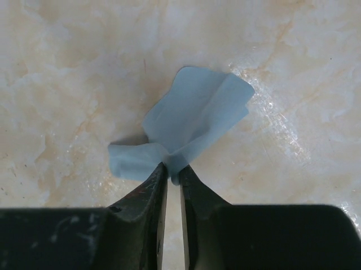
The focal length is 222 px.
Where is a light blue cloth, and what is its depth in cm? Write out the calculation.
Position in the image: (197, 113)
Edge pixels: (128, 179), (231, 73)
Span in the image = sqrt((231 - 128)**2 + (179 - 73)**2) = 148 px
Physical span ~ 11.2 cm
Depth = focal length * physical span / span in the image = 222 * 11.2 / 148 = 16.8 cm
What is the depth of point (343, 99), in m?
0.149
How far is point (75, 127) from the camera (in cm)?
17.3
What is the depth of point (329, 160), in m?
0.159
